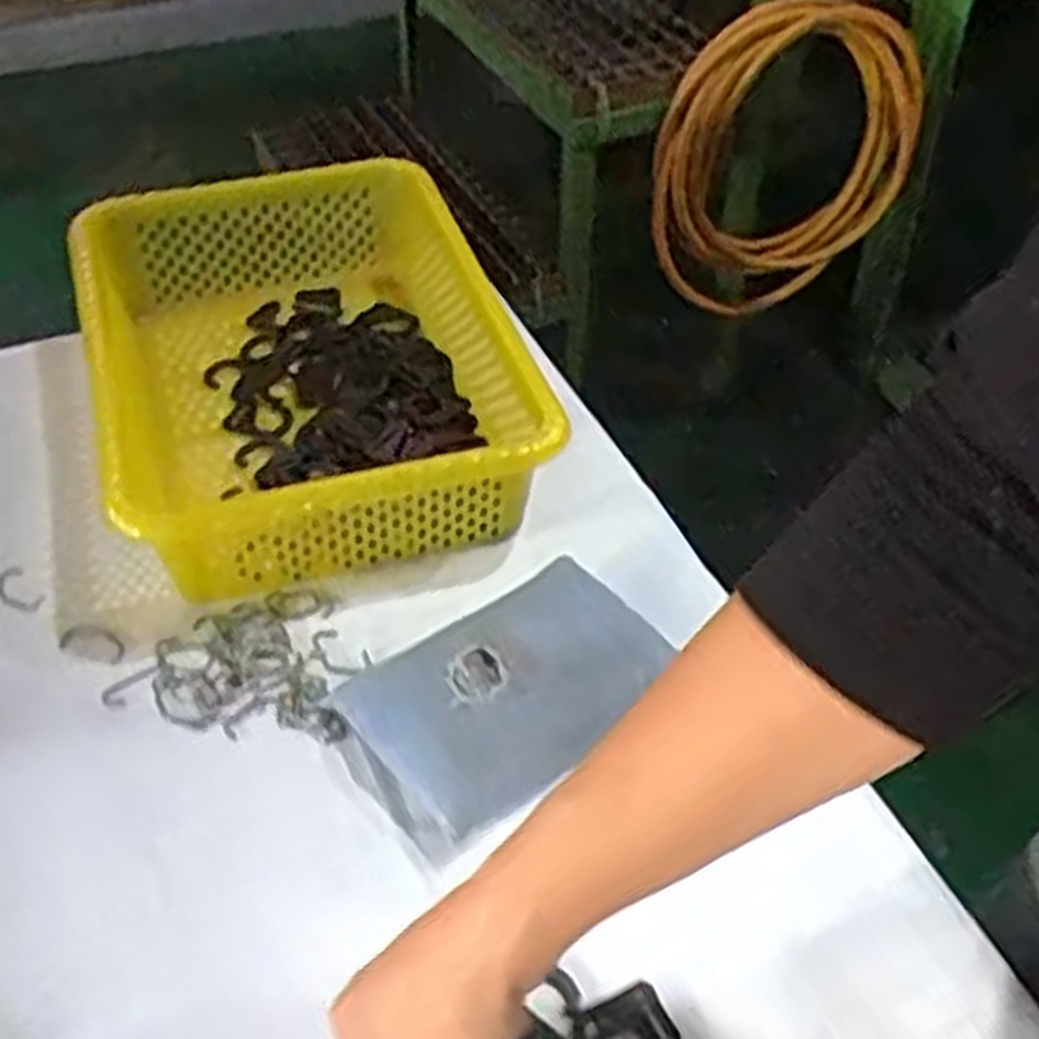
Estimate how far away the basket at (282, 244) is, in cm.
74.8
